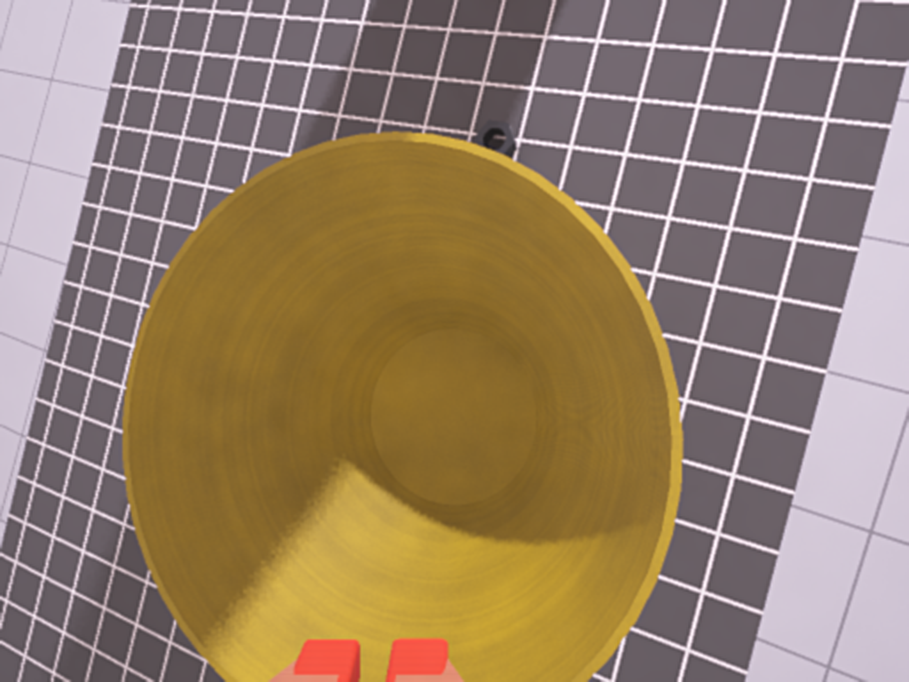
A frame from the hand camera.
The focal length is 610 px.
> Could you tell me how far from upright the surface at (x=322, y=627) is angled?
About 30 deg.
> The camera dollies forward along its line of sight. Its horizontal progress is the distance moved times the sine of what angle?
About 19 deg.
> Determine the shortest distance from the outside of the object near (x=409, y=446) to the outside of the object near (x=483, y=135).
About 2.2 inches.
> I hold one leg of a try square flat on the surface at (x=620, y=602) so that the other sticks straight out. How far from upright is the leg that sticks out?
About 68 deg.
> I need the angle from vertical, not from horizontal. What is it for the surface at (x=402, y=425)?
About 90 deg.
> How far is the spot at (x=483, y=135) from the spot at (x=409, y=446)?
About 5.6 inches.
